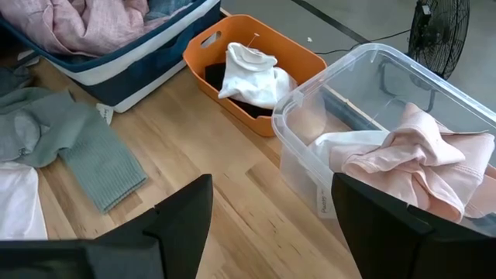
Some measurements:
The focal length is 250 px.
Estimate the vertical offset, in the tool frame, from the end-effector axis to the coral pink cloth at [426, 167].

4.5 cm down

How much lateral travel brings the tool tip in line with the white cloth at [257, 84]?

0.4 cm left

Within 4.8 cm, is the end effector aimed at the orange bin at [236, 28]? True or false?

False

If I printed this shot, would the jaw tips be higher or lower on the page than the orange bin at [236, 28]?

Lower

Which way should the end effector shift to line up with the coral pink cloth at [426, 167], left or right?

Right

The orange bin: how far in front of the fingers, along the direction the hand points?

Approx. 38.8 cm

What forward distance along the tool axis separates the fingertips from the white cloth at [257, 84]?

Approx. 29.0 cm

